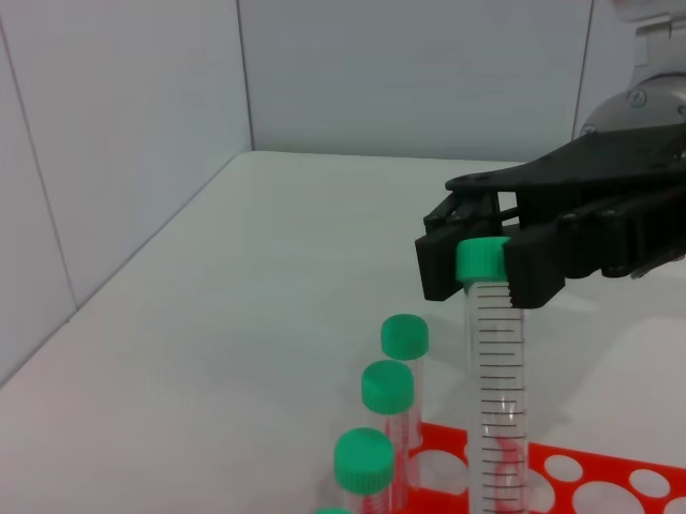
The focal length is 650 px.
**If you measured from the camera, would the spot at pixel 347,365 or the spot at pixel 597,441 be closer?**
The spot at pixel 597,441 is closest.

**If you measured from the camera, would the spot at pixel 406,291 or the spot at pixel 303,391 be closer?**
The spot at pixel 303,391 is closest.

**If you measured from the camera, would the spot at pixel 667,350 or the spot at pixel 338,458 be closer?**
The spot at pixel 338,458 is closest.

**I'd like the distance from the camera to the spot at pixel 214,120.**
Roughly 28.2in from the viewpoint.

